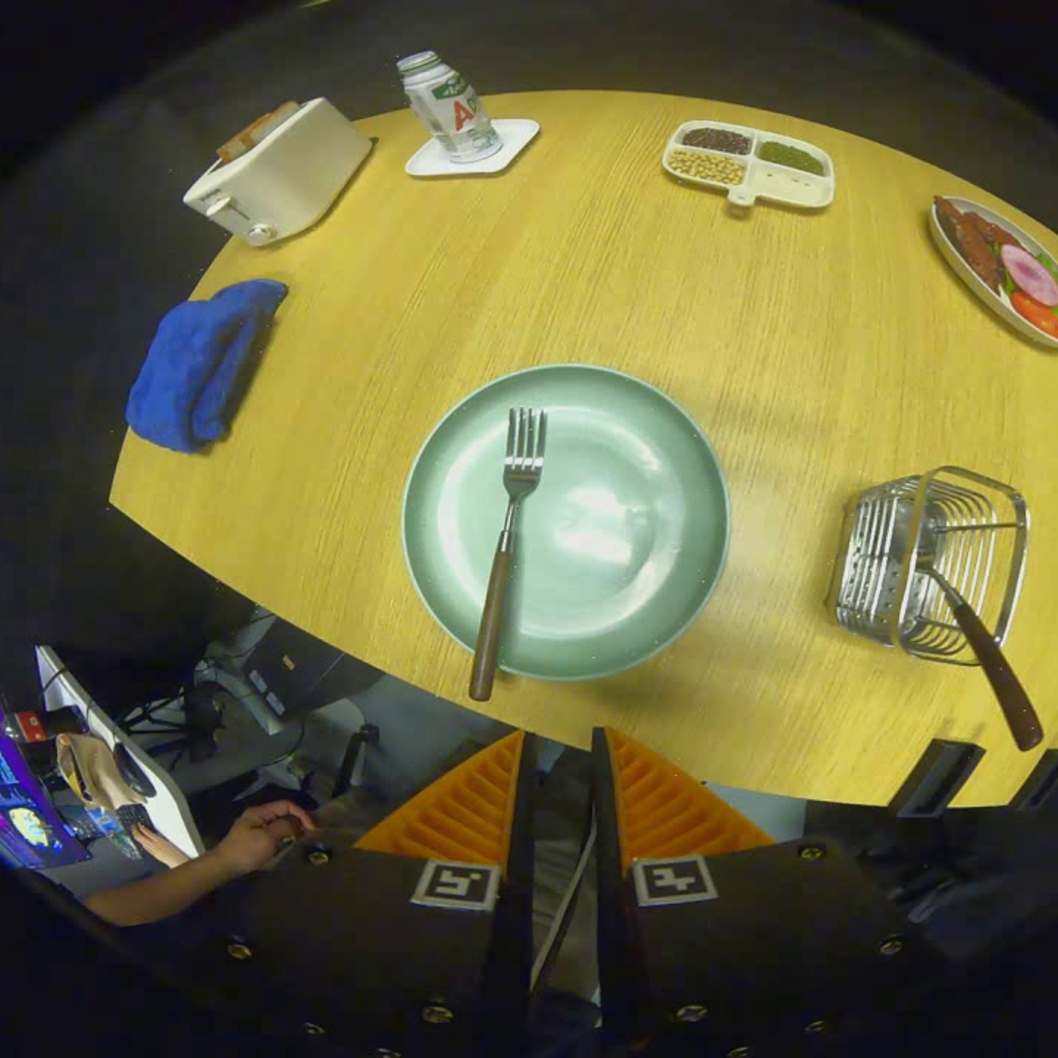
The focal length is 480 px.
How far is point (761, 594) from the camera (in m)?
0.292
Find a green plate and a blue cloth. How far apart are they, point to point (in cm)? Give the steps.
Green plate: pixel (619, 545), depth ≈ 31.1 cm
Blue cloth: pixel (181, 409), depth ≈ 33.1 cm
Difference in the image plane ≈ 41.8 cm
Depth difference = 33.1 - 31.1 = 2.0 cm
Straight-line distance = √(difference in the image plane² + depth difference²) = √(41.8² + 2.0²) = 41.8 cm
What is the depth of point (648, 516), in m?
0.307
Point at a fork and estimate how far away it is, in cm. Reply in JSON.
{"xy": [526, 420], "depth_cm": 32.1}
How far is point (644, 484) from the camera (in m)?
0.308
